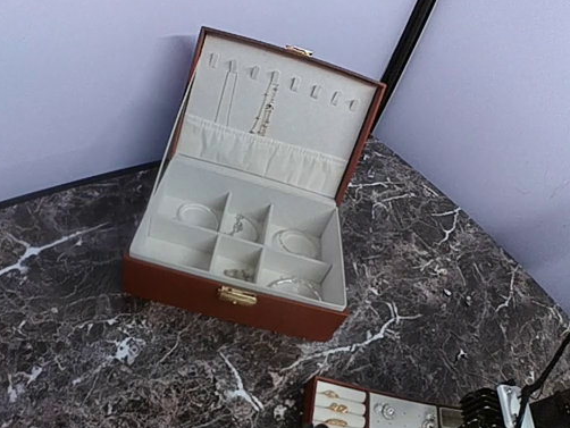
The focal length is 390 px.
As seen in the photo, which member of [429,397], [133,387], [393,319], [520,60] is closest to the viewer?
[133,387]

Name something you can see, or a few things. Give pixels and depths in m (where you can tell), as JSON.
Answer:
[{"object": "desk", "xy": [34, 336], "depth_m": 0.303}, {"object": "open box", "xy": [204, 285], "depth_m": 0.363}, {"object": "hoops", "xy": [294, 242]}]

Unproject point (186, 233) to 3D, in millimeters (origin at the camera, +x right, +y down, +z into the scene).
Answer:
(-112, 22, 436)

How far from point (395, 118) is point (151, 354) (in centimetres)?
80.3

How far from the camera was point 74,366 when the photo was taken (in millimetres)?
300

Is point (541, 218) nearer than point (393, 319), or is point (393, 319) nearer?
point (393, 319)

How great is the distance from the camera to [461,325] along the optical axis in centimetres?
51.1

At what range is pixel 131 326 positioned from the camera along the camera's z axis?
1.158 ft

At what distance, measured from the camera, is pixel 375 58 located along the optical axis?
80.4cm

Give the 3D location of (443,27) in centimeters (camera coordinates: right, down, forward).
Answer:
(36.3, -42.0, 76.8)

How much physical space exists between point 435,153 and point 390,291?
0.482 m

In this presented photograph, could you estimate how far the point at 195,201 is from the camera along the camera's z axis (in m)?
0.504

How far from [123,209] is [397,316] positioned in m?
0.381

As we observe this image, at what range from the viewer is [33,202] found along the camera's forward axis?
1.375 ft

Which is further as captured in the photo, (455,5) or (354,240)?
(455,5)

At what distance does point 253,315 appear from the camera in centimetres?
38.9

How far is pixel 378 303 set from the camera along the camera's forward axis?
1.613 feet

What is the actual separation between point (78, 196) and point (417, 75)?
2.506 feet
